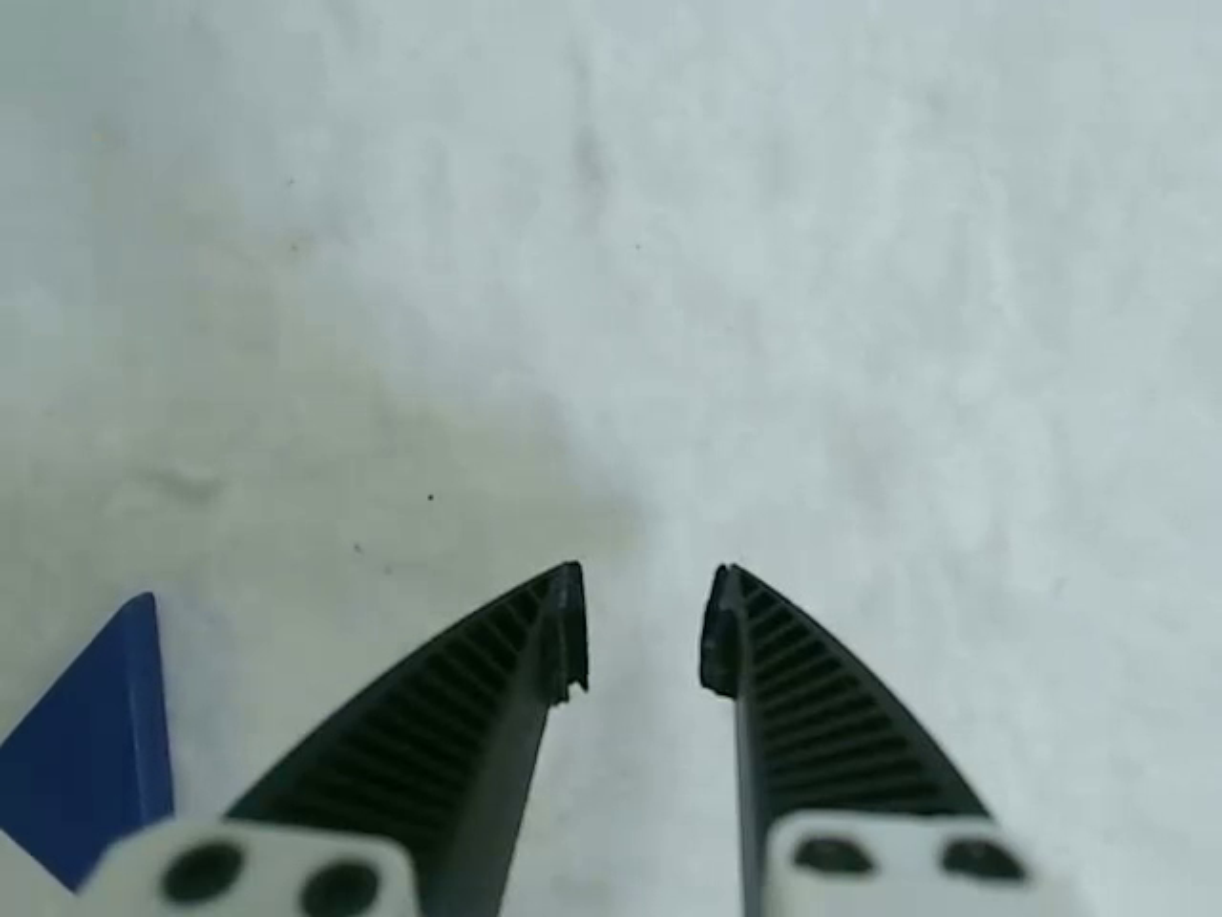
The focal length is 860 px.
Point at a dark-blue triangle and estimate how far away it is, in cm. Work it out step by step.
Position in the image: (86, 755)
Endpoints: (50, 689), (173, 798)
Span in pixels = √((173 − 50)² + (798 − 689)²) = 164 px
Physical span ≈ 2.7 cm
Depth = focal length × physical span / span in pixels = 860 × 2.7 / 164 = 14.2 cm
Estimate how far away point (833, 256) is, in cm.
13.7
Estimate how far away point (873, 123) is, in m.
0.134
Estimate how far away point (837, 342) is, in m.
0.139
